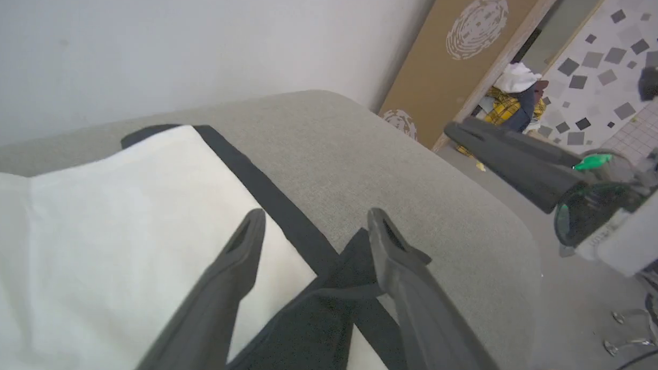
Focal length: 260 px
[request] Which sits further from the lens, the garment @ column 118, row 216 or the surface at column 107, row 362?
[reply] the garment @ column 118, row 216
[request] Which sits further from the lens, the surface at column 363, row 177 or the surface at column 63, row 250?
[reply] the surface at column 363, row 177
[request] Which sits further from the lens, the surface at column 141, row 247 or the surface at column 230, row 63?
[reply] the surface at column 230, row 63
